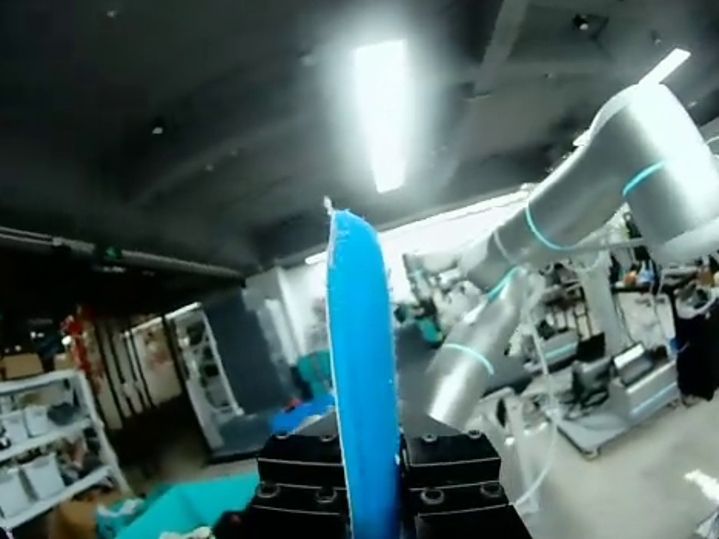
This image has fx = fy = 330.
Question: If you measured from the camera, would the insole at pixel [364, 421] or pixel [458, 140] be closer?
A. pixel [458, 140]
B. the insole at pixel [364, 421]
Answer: B

